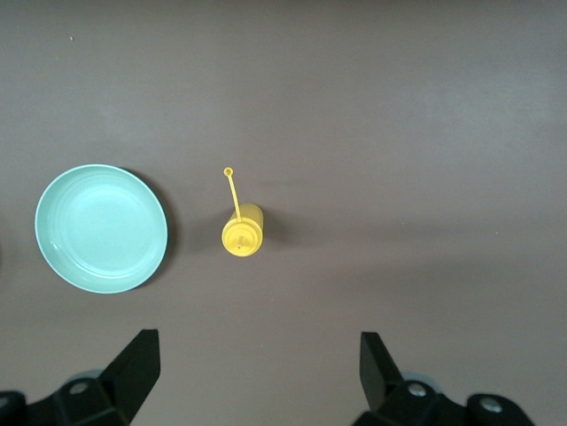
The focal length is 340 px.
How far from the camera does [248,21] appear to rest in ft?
1.632

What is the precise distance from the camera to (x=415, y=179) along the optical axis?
0.537 meters

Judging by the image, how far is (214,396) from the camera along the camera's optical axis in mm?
588

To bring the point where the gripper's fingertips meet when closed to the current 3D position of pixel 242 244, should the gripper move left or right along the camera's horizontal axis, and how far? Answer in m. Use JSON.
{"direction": "left", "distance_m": 0.039}

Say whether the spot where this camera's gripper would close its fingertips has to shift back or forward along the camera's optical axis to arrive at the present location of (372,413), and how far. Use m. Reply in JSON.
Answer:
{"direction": "back", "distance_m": 0.077}

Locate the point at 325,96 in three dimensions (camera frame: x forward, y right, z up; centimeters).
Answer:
(51.6, 6.0, 17.8)

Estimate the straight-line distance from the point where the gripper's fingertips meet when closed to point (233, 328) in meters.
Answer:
0.434

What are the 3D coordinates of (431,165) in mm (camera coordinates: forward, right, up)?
(534, 227, 76)

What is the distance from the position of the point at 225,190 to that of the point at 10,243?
356 mm

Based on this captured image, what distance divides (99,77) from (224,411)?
0.579m

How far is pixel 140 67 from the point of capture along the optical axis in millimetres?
504

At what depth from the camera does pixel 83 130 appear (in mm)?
517

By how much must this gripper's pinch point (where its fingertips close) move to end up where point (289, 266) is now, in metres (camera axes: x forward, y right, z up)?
(0.391, 0.016, -0.024)

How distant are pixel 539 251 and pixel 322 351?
0.395m

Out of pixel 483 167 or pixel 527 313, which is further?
pixel 527 313

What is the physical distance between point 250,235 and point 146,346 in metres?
0.260

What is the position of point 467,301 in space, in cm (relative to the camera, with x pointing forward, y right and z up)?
(56.9, 30.4, -14.5)

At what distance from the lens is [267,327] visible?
57.1 cm

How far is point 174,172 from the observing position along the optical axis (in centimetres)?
52.9

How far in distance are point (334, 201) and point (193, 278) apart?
25.8 centimetres

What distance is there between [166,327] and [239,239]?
0.280 meters

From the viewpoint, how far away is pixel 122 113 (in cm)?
51.4

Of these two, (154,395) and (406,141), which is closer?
(406,141)

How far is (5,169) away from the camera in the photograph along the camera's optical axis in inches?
20.64

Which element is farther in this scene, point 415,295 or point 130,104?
point 415,295
